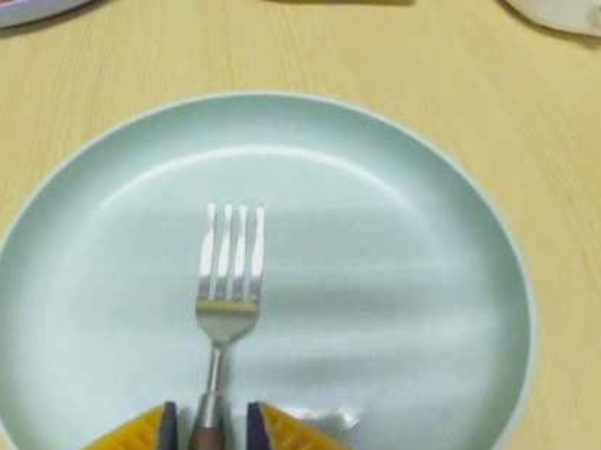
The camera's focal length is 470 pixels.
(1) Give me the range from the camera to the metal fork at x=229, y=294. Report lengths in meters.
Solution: I'd estimate 0.174 m.
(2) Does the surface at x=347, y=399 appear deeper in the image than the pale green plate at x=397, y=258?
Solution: No
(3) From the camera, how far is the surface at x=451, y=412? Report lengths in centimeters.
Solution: The depth is 15.4 cm.
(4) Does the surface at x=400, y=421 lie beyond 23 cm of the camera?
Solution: No
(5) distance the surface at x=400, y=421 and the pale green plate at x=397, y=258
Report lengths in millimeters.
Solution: Estimated: 74 mm.
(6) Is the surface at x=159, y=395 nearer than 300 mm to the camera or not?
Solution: Yes
